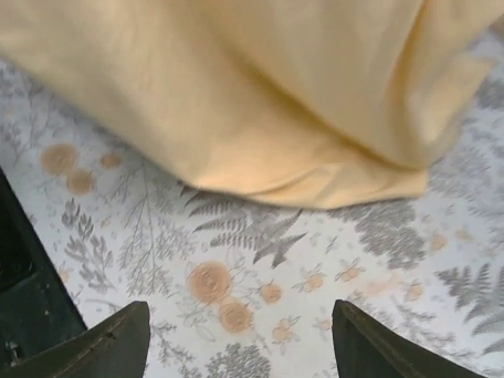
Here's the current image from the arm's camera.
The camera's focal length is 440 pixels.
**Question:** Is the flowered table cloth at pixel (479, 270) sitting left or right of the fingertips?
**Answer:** Right.

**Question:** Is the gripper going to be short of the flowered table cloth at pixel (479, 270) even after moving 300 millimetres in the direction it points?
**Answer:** No.

